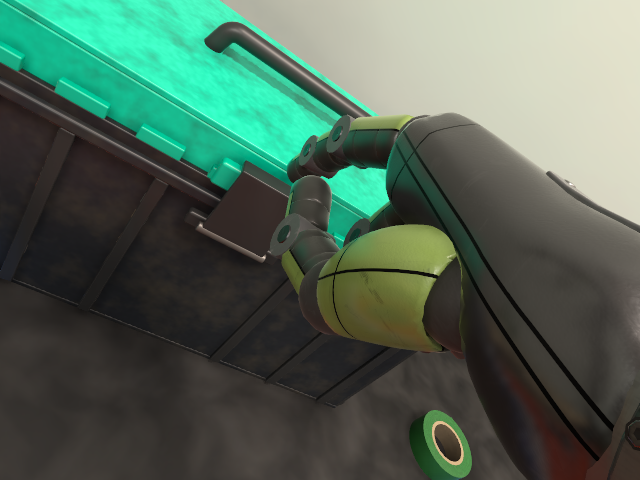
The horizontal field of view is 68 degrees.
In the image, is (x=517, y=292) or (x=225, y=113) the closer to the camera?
(x=517, y=292)

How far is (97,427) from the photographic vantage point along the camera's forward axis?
0.289 meters

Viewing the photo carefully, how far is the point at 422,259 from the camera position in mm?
99

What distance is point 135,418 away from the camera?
306 millimetres

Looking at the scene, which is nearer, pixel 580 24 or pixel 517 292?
pixel 517 292

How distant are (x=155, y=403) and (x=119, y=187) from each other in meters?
0.150

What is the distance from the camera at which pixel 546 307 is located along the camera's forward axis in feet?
0.248

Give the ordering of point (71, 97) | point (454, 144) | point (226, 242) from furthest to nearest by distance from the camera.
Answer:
1. point (226, 242)
2. point (71, 97)
3. point (454, 144)

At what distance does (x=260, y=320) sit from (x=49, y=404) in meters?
0.134

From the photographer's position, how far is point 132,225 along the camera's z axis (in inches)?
10.85

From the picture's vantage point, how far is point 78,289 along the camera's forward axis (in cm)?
31.6

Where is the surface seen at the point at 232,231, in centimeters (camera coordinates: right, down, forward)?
(-4.9, -0.5, 27.0)

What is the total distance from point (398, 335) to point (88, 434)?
254 mm

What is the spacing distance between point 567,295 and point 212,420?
1.021ft

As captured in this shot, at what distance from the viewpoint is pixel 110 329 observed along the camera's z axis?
334 mm

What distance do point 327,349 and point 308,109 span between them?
0.174m

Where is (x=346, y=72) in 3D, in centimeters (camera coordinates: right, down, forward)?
(3.0, -18.8, 53.8)

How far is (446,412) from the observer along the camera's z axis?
508 mm

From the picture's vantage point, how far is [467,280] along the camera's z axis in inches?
3.56

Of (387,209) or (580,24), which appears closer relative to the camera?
(387,209)

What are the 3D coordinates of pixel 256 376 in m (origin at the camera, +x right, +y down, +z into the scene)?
(-0.051, 0.109, 0.382)

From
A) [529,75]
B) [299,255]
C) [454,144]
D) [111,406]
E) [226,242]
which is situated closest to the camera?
[454,144]

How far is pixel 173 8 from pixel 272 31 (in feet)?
0.915
